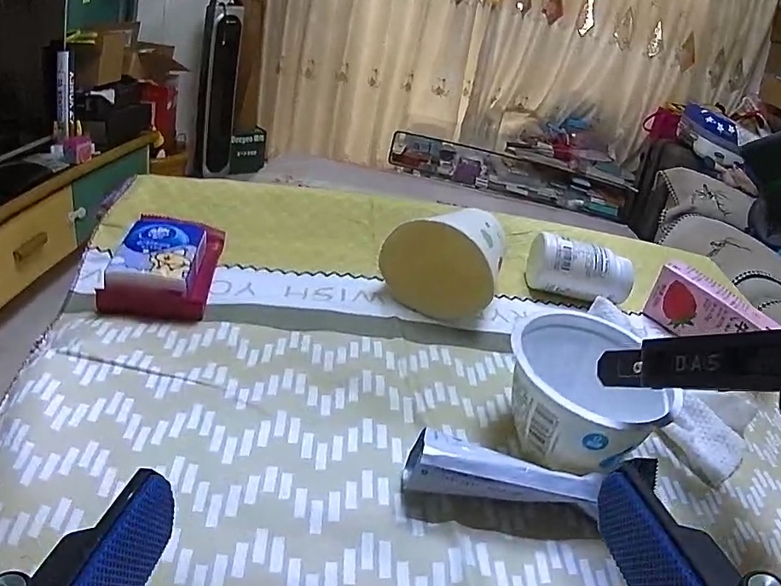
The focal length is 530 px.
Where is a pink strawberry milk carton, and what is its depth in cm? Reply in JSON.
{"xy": [689, 304], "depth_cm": 37.9}
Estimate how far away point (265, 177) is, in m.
2.225
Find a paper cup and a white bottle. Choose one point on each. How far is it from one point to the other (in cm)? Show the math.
Paper cup: pixel (437, 265), depth ~ 33.9 cm
White bottle: pixel (575, 269), depth ~ 38.9 cm
Offset in the image plane ~ 11.6 cm
Depth offset = 38.9 - 33.9 = 5.0 cm
Distance = sqrt(offset in the image plane**2 + depth offset**2) = sqrt(11.6**2 + 5.0**2) = 12.6 cm
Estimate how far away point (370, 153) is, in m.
2.798
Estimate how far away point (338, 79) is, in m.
2.645
